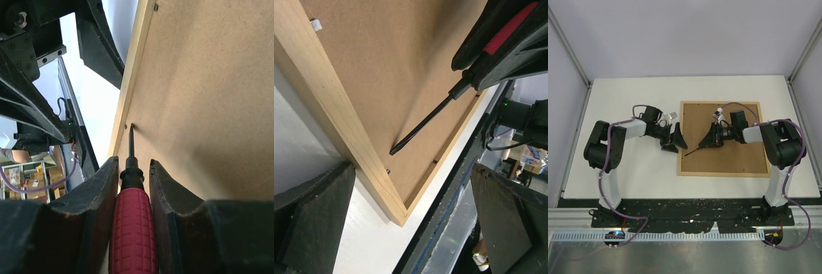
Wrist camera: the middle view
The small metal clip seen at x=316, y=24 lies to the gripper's left.
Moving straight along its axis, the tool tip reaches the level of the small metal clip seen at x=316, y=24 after 17 millimeters.
